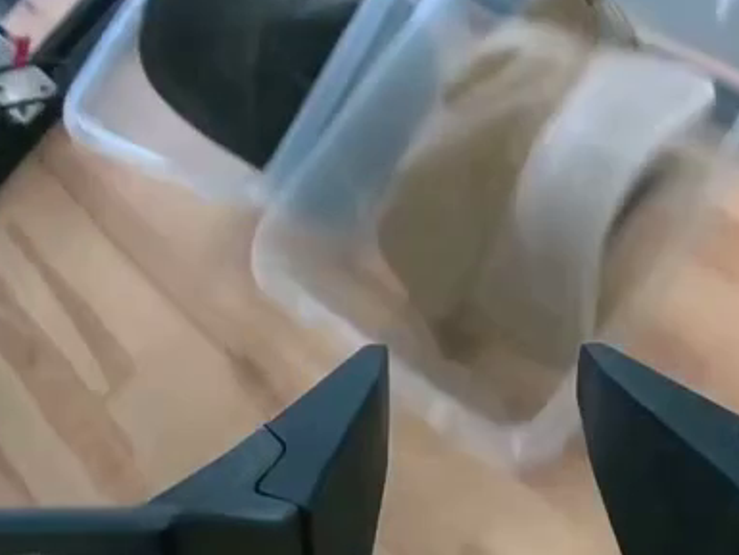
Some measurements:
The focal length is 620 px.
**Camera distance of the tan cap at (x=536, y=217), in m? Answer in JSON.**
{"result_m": 0.274}

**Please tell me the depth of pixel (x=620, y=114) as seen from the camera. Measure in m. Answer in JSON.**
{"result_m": 0.251}

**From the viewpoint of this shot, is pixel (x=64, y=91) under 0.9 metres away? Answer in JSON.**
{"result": true}

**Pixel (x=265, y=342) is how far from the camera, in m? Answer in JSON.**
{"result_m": 0.489}

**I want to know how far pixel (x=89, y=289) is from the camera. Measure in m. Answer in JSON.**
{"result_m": 0.576}

